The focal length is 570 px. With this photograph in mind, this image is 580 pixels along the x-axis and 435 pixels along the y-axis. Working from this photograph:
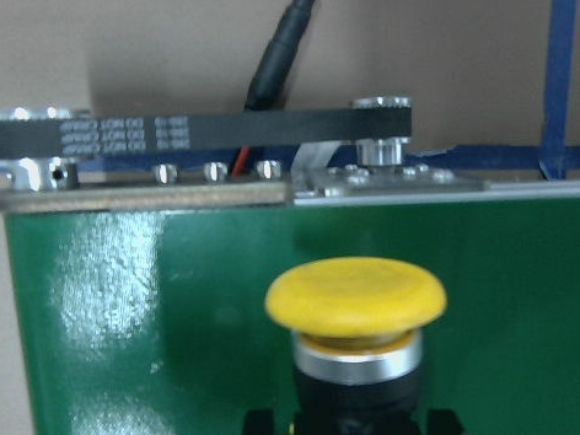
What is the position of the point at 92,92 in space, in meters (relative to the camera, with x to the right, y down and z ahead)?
(-0.074, -0.047, 0.217)

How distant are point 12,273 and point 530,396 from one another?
15.4cm

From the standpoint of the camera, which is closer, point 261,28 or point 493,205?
point 493,205

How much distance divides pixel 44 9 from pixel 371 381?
0.177 meters

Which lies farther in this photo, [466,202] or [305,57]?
[305,57]

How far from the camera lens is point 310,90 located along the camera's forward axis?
0.220 m

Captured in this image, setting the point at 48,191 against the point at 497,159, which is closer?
the point at 48,191

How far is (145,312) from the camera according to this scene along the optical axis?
159mm

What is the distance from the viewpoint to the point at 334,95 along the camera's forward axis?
0.221m

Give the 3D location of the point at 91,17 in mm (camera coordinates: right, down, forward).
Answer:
(-72, -73, 212)

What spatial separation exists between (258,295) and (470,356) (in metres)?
0.065

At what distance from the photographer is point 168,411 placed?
16.4 centimetres

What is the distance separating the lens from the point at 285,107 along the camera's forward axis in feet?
0.720

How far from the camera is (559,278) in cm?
16.3

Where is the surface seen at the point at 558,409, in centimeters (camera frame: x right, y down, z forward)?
(8.2, 5.9, 17.0)

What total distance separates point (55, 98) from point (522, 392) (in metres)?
0.191

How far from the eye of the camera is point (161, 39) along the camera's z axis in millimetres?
215

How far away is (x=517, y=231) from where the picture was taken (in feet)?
0.525

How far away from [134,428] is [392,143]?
0.118 meters

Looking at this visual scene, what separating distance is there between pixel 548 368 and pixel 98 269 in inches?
5.26

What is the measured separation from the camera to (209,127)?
0.164 metres
